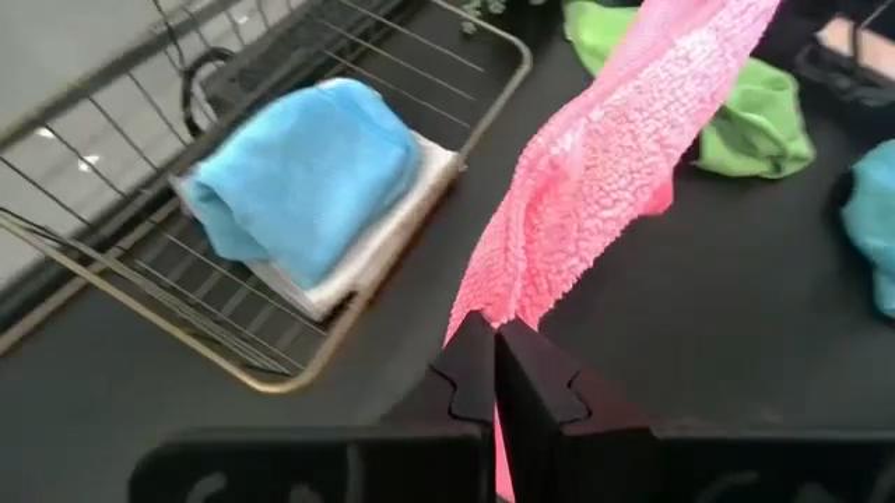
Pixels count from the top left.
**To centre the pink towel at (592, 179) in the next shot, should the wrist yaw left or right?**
right

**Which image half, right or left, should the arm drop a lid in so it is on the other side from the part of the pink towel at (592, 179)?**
left

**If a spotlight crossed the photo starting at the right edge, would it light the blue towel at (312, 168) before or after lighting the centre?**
after

